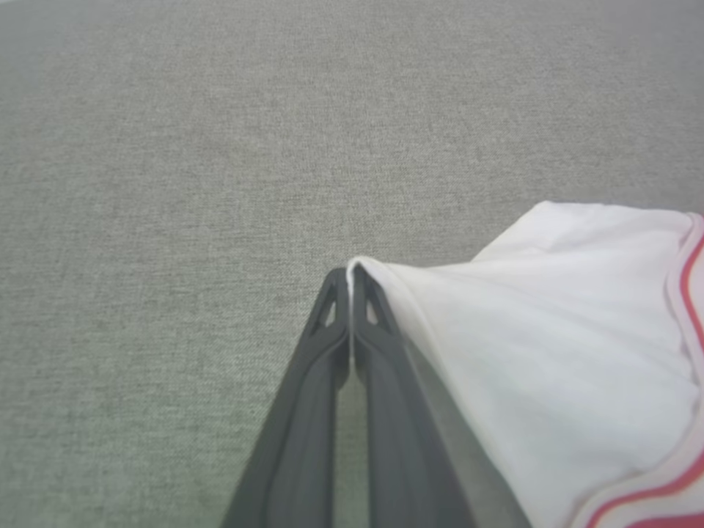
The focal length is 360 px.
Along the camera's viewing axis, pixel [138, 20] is 25.8 centimeters out.
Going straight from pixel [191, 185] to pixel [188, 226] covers 2.3 centimeters.
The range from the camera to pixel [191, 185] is 16.8 centimeters.
